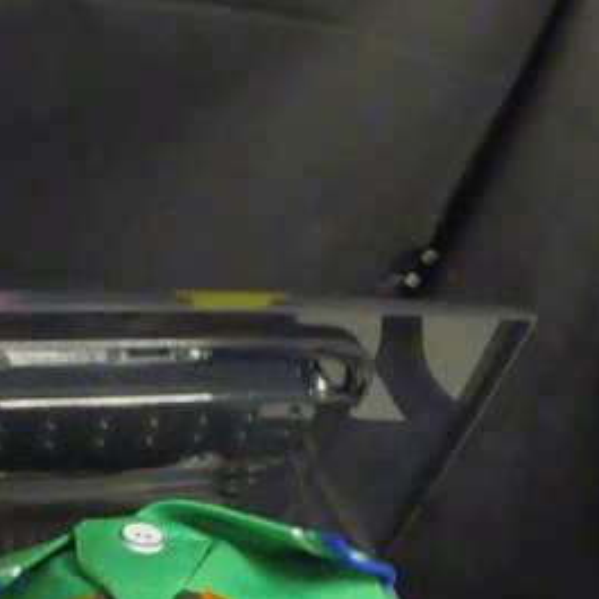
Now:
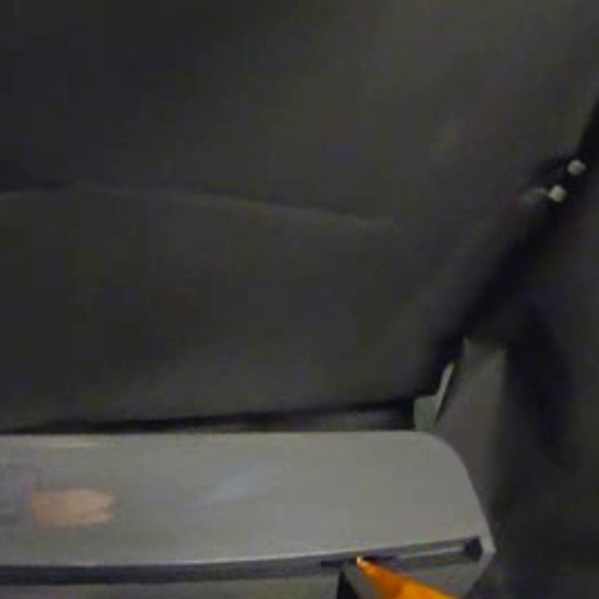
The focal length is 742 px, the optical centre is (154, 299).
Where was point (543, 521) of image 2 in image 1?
[413, 561]
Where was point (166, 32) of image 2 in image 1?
[82, 141]
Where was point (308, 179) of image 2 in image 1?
[194, 270]
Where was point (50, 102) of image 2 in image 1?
out of view
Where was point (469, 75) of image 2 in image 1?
[338, 178]
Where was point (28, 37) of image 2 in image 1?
out of view
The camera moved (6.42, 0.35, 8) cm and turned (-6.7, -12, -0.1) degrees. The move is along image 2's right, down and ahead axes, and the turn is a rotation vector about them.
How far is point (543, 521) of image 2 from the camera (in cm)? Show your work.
Match in image 1: (413, 561)
Lens distortion: too large to triangulate
Depth ~ 84.9 cm
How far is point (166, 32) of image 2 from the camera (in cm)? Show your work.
Match in image 1: (82, 141)
Lens distortion: too large to triangulate
Depth ~ 57.6 cm
